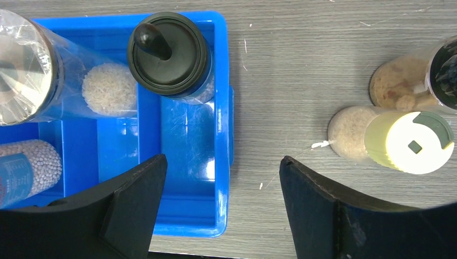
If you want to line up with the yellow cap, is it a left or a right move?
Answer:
Right
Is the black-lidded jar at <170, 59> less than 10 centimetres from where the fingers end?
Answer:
Yep
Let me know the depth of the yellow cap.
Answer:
17 centimetres
